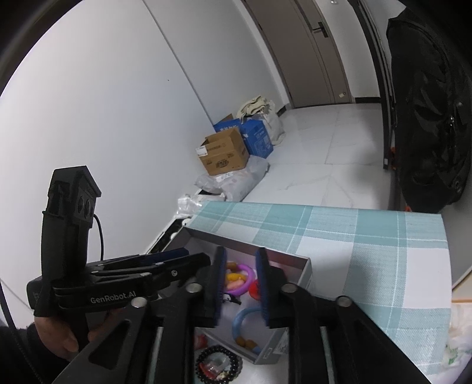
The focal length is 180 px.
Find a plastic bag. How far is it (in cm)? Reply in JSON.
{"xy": [236, 184], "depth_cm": 103.3}
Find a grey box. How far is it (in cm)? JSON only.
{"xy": [273, 341], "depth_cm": 10.4}
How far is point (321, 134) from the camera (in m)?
1.32
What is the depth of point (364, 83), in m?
1.37
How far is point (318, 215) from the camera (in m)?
0.25
